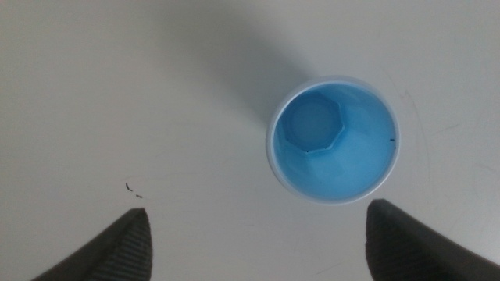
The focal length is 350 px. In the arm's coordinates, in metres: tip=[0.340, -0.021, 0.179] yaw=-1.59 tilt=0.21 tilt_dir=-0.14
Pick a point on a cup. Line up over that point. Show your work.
Cup: pixel (332, 139)
Going straight down, the gripper lands at: (250, 151)
Error right in the image ~ 0.061 m
Error up in the image ~ 0.008 m
Image right, in the arm's axes = (cos(yaw), sin(yaw)) = (cos(-1.59), sin(-1.59)) = (-0.019, -1.000)
Image up, in the arm's axes = (-sin(yaw), cos(yaw)) = (1.000, -0.019)
Move = error right * image right + error up * image up = 0.061 * (-0.019, -1.000) + 0.008 * (1.000, -0.019) = (0.007, -0.061) m
New position = tip + move = (0.340, -0.021) + (0.007, -0.061) = (0.347, -0.082) m
Distance to move = sqrt(0.007**2 + (-0.061)**2) = 0.061 m
Lined up already (within 0.02 m)? 0.061 >= 0.02, so no
